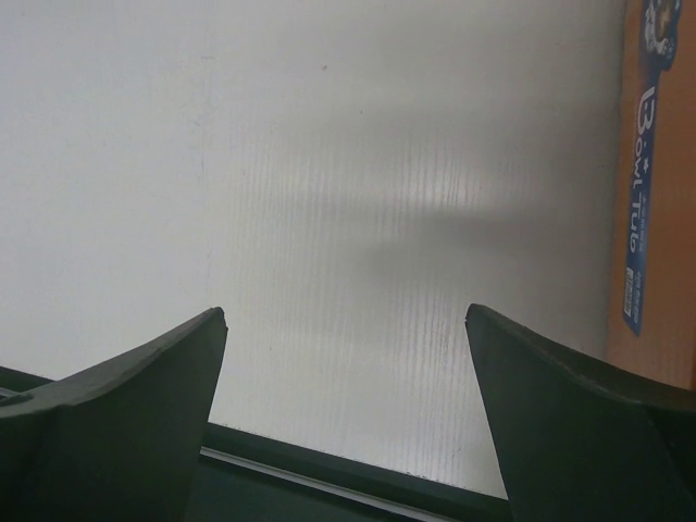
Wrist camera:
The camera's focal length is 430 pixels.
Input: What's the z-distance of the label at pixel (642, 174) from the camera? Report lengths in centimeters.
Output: 15.0 cm.
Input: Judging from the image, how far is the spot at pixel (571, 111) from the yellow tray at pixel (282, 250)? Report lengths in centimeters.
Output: The camera can't see the yellow tray from here.
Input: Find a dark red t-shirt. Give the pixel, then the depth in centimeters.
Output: There isn't a dark red t-shirt in this view.
